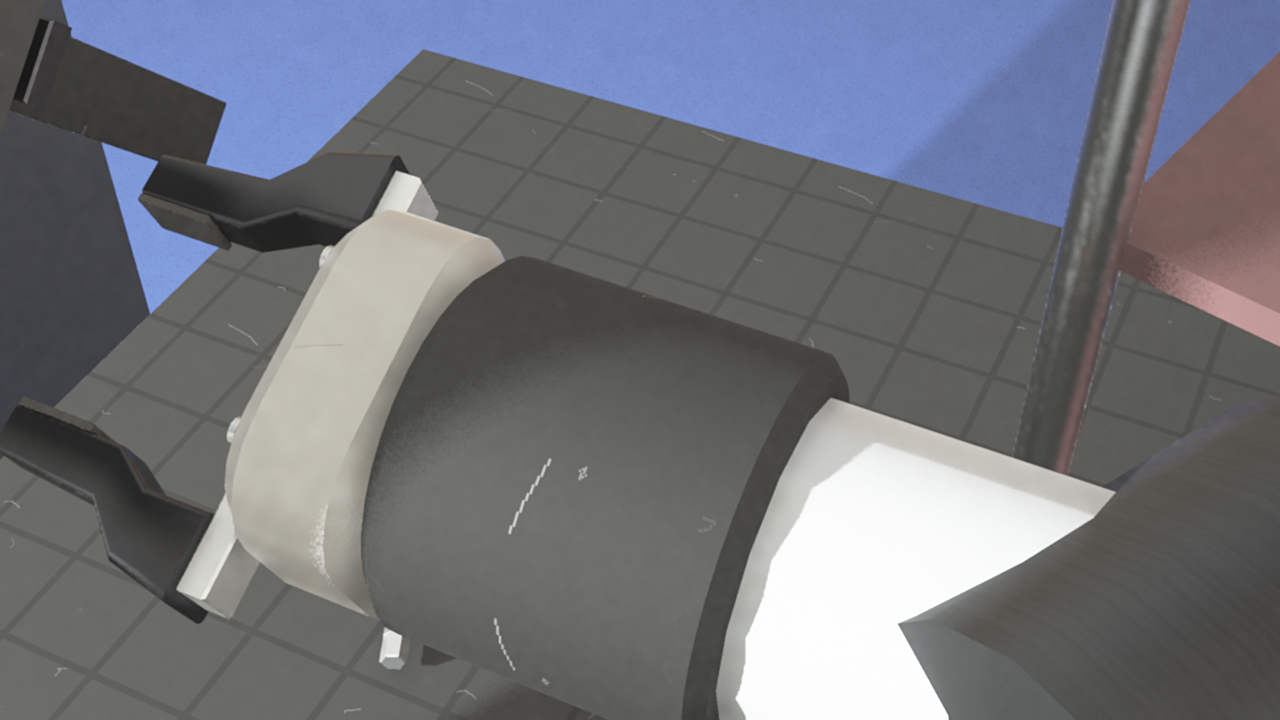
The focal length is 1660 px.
Along the camera's viewing axis, the surface at [1052, 707] is two hundred nineteen millimetres out.
Of the surface at [552, 659] and the surface at [309, 47], nearest the camera position is the surface at [552, 659].
In this photo, of the surface at [90, 148] and the surface at [1217, 25], the more distant one is the surface at [1217, 25].
